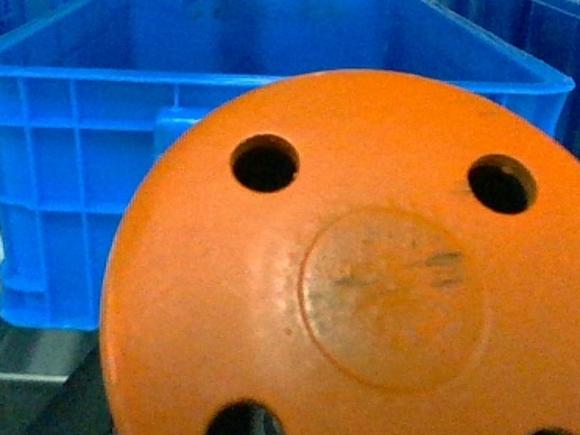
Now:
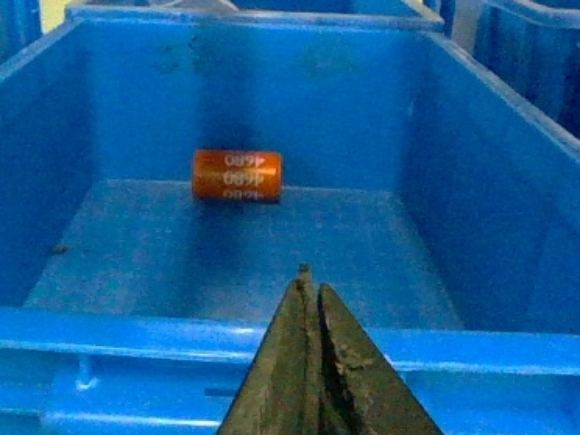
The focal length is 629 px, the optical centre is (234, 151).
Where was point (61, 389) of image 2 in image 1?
[163, 114]
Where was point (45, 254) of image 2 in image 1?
hidden
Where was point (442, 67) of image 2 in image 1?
[405, 5]
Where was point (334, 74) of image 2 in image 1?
[324, 18]
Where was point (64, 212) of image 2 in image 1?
hidden
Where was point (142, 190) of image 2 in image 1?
hidden
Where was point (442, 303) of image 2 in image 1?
hidden
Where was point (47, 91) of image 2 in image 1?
[106, 23]
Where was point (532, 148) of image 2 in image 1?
[455, 38]
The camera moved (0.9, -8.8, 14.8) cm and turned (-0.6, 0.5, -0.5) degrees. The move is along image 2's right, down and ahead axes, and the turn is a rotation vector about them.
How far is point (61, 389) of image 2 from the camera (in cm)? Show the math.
Same point in image 1: (163, 114)
Lens distortion: small
With the camera's turn undone = (163, 114) rotated by (0.6, -0.5, 0.5) degrees = (158, 107)
Disparity in y = 107 - 389 = -282 px
Pixels from centre = 107 - 151 = -44 px
Depth = (focal length * move down - pixels from centre * move ahead) / disparity = (629 * (-8.8) - (-44) * 14.8) / (-282) = (-5535.2 - (-651.2)) / (-282) = -4884 / (-282) = 17.3 cm
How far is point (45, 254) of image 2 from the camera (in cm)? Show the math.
Same point in image 1: hidden, so can't triangulate
Estimated depth: about 47.2 cm
